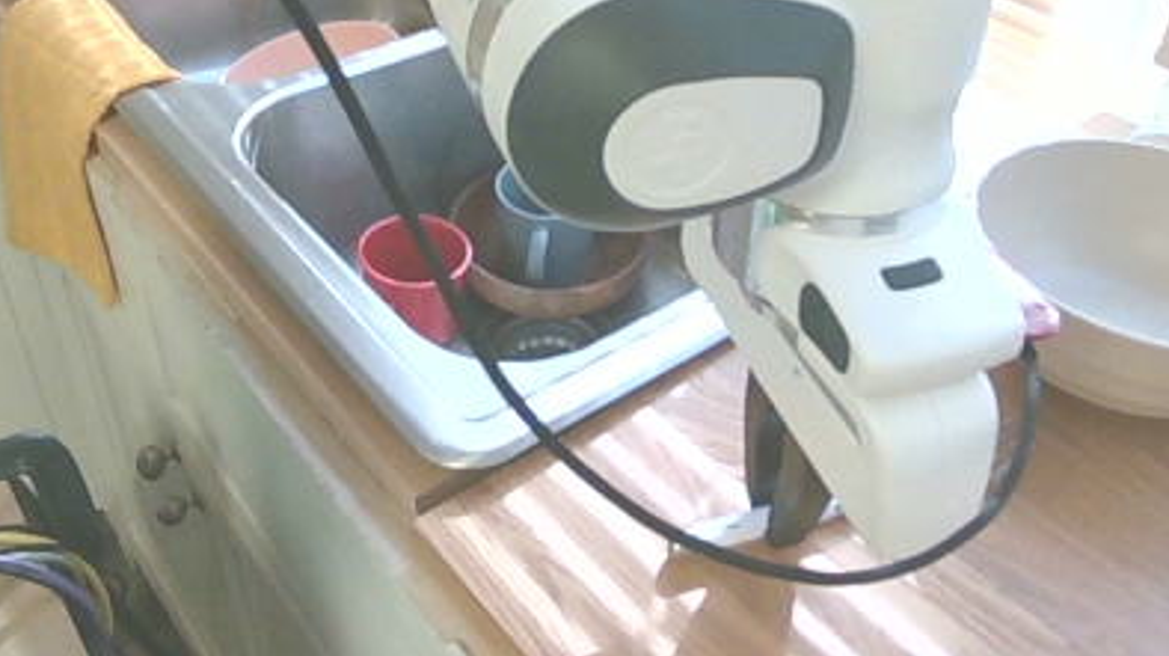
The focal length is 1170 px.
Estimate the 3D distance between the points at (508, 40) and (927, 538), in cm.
23.5
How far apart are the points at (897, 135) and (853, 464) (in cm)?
12.8
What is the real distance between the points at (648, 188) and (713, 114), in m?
0.030
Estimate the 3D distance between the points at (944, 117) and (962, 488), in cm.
13.1
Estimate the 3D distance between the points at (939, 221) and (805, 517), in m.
0.172
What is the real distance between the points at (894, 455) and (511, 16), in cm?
19.7
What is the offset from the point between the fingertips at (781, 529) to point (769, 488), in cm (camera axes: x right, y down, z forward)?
-0.7, -2.1, -0.4
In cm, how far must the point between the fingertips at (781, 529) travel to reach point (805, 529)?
3.4
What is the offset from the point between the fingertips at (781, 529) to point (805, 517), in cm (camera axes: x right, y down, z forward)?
0.1, -1.7, -4.1
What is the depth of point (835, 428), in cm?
44.5
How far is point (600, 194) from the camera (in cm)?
35.6
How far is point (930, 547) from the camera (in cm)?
42.3
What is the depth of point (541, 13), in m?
0.349
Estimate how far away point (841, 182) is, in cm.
39.9
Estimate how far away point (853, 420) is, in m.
0.434
